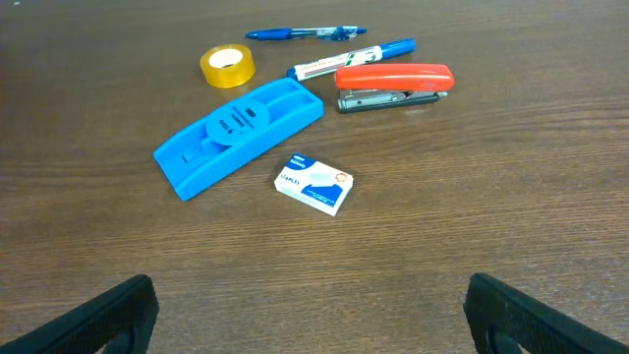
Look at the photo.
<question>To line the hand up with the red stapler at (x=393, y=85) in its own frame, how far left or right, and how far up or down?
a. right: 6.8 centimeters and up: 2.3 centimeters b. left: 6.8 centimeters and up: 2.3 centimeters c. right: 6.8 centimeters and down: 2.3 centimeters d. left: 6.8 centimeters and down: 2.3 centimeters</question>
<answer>a</answer>
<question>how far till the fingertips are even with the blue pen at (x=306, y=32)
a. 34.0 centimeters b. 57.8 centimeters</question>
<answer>a</answer>
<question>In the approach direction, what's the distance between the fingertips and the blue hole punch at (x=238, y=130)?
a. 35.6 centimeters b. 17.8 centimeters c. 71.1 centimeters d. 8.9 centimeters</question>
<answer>b</answer>
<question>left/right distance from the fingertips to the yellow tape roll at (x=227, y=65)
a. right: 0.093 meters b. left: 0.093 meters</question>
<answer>b</answer>
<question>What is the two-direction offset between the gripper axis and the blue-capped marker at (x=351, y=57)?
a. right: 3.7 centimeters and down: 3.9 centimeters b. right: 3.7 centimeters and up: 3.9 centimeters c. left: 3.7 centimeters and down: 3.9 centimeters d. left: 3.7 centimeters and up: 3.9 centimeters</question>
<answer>b</answer>
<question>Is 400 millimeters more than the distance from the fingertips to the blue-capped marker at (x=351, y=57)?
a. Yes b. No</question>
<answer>a</answer>
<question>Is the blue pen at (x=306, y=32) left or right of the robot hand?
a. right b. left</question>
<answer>b</answer>
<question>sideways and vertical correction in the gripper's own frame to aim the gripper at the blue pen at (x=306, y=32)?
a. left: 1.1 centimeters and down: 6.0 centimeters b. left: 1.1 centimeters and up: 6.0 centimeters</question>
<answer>b</answer>
